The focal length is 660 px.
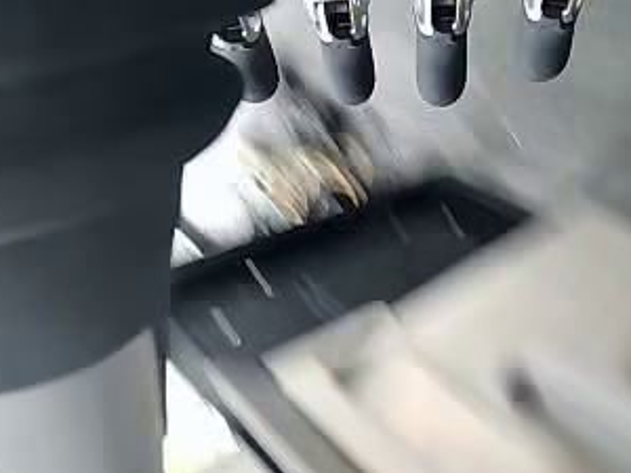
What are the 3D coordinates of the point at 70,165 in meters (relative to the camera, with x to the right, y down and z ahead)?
(-0.021, -0.007, 0.062)

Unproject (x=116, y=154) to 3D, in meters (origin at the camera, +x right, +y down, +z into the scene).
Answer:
(-0.018, -0.008, 0.063)

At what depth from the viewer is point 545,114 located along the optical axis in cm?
78.9

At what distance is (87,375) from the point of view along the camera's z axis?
7.8 centimetres

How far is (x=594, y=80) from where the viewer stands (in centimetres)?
71.5

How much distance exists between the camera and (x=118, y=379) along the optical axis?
0.082 m

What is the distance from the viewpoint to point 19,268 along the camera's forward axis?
0.223 ft

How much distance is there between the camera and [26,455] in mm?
81

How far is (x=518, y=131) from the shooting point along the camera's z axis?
0.835 m

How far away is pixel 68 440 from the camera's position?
83 millimetres

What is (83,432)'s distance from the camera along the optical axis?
84 mm
